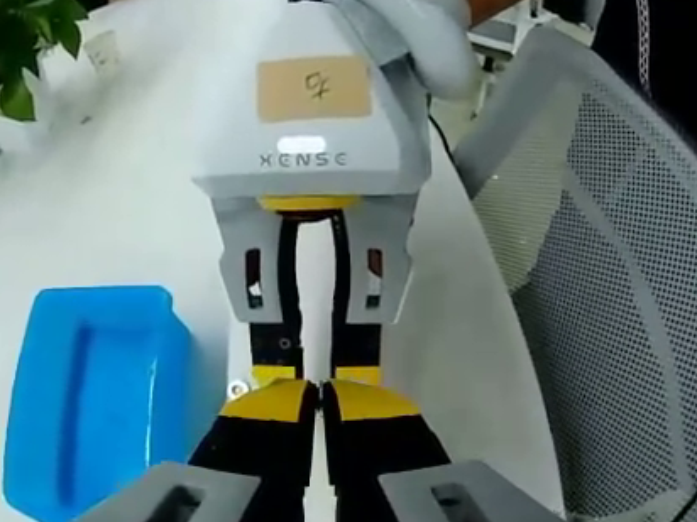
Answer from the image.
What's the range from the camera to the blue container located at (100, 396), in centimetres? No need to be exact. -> approx. 20 centimetres
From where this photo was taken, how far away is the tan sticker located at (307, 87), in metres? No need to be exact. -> approx. 0.09 metres
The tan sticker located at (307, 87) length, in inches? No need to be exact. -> approx. 1 inch
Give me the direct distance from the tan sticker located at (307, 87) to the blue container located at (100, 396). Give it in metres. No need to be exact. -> approx. 0.25 metres
